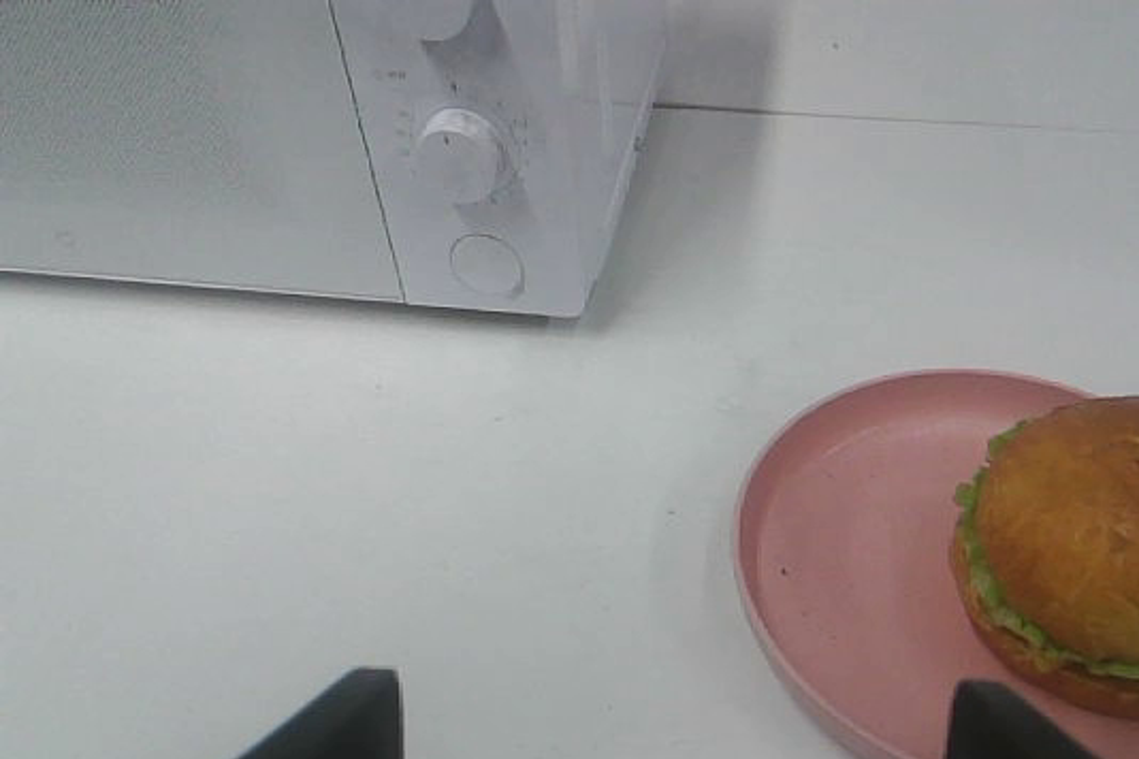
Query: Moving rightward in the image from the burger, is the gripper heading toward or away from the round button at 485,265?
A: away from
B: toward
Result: A
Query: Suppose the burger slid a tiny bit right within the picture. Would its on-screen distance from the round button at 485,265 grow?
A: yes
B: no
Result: A
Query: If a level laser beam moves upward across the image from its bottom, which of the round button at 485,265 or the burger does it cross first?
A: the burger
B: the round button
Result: A
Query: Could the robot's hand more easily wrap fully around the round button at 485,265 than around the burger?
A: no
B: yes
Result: B
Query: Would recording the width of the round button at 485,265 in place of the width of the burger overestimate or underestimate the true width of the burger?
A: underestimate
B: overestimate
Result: A
